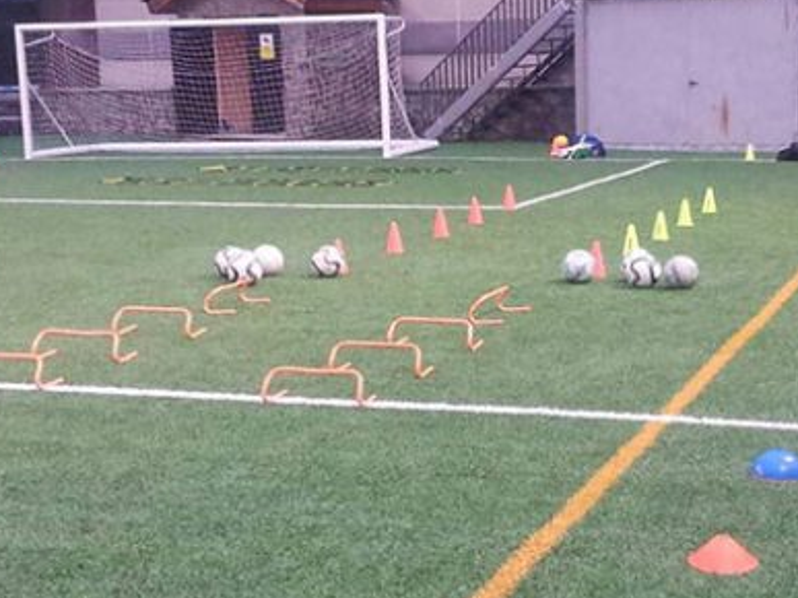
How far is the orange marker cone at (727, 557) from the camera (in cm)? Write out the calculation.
Endpoints: (687, 560), (759, 560)
Physical size ~ 23.1 cm
Size in pixels = 759 - 687 = 72 px
Focal length ~ 1380 px
Distance = focal length * physical size / size in pixels = 1380 * 23.1 / 72 = 442.8 cm
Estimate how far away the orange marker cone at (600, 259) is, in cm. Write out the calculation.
Endpoints: (596, 240), (601, 279)
Physical size ~ 30.2 cm
Size in pixels = sqrt((601 - 596)**2 + (279 - 240)**2) = 39 px
Distance = focal length * physical size / size in pixels = 1380 * 30.2 / 39 = 1068.6 cm
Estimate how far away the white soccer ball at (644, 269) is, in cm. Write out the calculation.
Endpoints: (622, 271), (661, 271)
Physical size ~ 27.1 cm
Size in pixels = 661 - 622 = 39 px
Distance = focal length * physical size / size in pixels = 1380 * 27.1 / 39 = 958.9 cm
